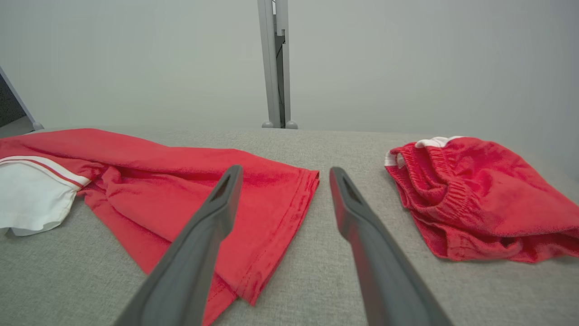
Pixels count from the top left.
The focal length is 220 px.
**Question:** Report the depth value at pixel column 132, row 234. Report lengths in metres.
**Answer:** 0.195 m

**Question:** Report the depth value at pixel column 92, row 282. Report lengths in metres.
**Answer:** 0.172 m

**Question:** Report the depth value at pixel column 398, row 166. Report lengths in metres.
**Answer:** 0.260 m

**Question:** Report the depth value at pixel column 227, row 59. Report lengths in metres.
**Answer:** 0.629 m

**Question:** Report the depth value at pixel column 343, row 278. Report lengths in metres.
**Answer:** 0.169 m

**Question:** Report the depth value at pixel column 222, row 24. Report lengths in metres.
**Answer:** 0.581 m

